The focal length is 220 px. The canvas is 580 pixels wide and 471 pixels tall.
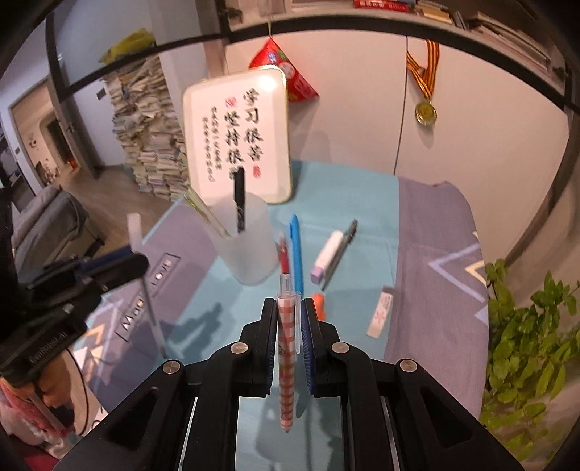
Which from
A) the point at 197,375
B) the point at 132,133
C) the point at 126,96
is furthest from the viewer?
the point at 132,133

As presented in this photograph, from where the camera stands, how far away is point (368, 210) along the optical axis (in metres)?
0.35

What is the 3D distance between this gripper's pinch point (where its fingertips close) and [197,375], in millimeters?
72

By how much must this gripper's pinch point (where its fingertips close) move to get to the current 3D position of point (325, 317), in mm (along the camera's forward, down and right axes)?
(118, 45, 42)

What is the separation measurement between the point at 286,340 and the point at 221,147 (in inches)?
13.42

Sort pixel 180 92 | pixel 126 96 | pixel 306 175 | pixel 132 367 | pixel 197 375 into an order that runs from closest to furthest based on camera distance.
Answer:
pixel 197 375 < pixel 132 367 < pixel 306 175 < pixel 180 92 < pixel 126 96

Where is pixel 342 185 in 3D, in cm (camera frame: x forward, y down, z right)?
(40.0, -11.7, 10.2)

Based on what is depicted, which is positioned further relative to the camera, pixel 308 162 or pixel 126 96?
pixel 126 96

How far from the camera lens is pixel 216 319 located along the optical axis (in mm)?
259

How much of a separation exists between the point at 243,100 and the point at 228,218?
21.4 centimetres

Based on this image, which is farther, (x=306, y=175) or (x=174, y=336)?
(x=306, y=175)

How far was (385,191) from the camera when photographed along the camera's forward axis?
378 millimetres

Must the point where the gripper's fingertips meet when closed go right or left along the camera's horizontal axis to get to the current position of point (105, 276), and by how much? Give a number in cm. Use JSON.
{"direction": "left", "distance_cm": 12.0}

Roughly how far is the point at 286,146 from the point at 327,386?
13.45 inches

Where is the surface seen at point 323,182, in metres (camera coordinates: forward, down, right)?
(0.411, -0.125, 0.068)

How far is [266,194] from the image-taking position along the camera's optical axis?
0.38 m

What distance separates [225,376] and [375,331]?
203 millimetres

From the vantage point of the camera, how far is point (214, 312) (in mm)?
266

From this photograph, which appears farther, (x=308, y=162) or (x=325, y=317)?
(x=308, y=162)

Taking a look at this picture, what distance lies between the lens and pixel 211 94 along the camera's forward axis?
305 millimetres

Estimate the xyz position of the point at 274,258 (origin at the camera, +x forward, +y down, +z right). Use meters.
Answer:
(0.288, 0.014, -0.018)

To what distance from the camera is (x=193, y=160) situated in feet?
1.19

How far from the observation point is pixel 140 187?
1.48 metres

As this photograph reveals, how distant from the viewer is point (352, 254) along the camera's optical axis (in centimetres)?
29.9

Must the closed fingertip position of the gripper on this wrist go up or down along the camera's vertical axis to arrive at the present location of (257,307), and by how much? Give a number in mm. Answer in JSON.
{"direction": "down", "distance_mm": 37}

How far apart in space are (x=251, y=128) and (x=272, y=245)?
0.21 metres

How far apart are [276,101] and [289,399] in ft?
1.24
